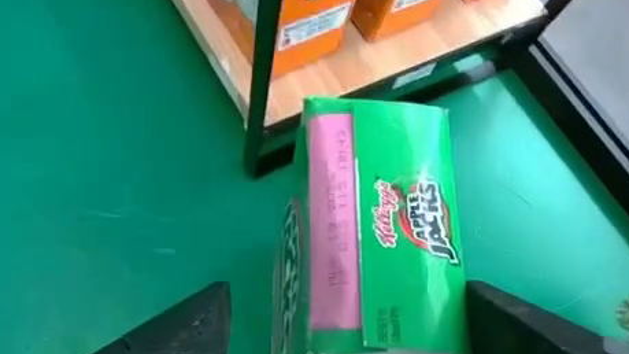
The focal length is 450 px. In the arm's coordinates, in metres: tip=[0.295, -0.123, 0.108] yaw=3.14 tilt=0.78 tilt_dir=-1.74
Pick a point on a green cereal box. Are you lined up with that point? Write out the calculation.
Green cereal box: pixel (376, 246)
Where the gripper would land, going straight down: (359, 305)
Error right in the picture ≈ 0.000 m
Error up in the picture ≈ 0.010 m
Picture right, in the arm's axes = (cos(yaw), sin(yaw)) = (cos(3.14), sin(3.14)) = (-1.000, 0.002)
Picture up, in the arm's axes = (-sin(yaw), cos(yaw)) = (-0.002, -1.000)
Move = error right · picture right + error up · picture up = 0.000 · (-1.000, 0.002) + 0.010 · (-0.002, -1.000) = (0.000, -0.010) m
New position = tip + move = (0.295, -0.123) + (0.000, -0.010) = (0.295, -0.133) m
Length of the move = √(0.000² + (-0.010)²) = 0.010 m
Lined up (within 0.02 m)? 0.010 < 0.02, so yes
